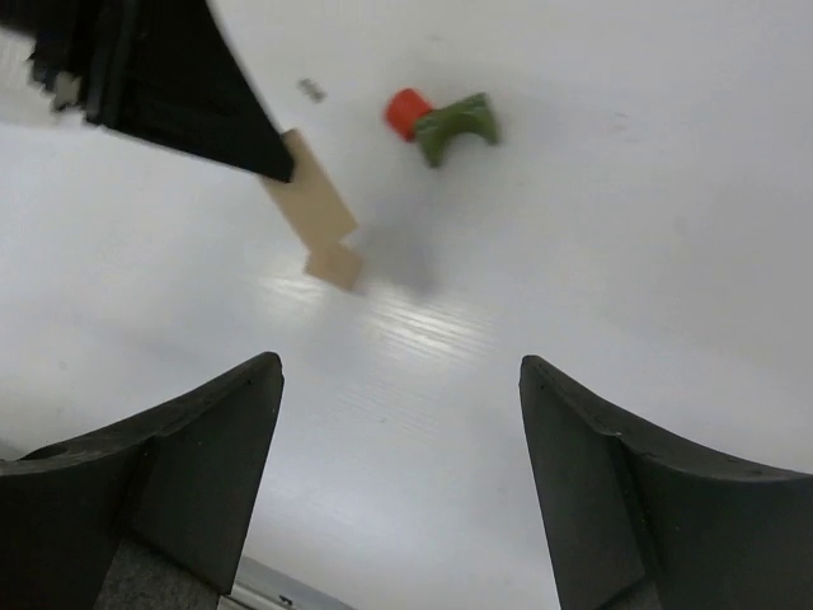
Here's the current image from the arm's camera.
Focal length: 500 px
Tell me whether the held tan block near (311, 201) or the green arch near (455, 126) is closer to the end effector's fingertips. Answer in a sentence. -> The held tan block — that one's closer.
